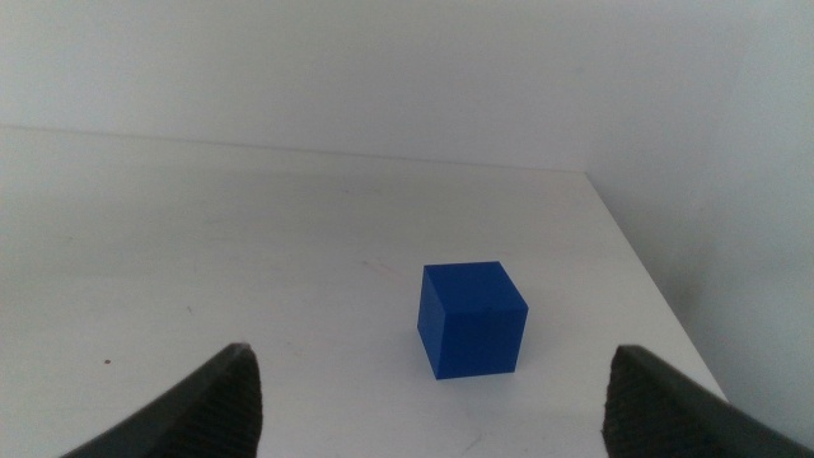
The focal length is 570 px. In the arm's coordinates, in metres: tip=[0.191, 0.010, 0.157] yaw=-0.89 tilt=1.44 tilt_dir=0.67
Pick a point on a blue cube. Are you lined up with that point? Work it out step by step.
Blue cube: at (471, 317)
Spot straight below the gripper: below the image
Offset right in the image ~ 0.041 m
Offset up in the image ~ 0.176 m
Image right, in the arm's axes = (cos(yaw), sin(yaw)) = (cos(-0.89), sin(-0.89)) = (0.629, -0.777)
Image up, in the arm's axes = (-sin(yaw), cos(yaw)) = (0.777, 0.629)
Move = offset right * image right + offset up * image up = 0.041 * (0.629, -0.777) + 0.176 * (0.777, 0.629) = (0.163, 0.079) m
Target = tip + move = (0.191, 0.010) + (0.163, 0.079) = (0.354, 0.089) m
Length of the move = sqrt(0.163**2 + 0.079**2) = 0.181 m
Lined up (within 0.02 m)? 0.181 >= 0.02, so no
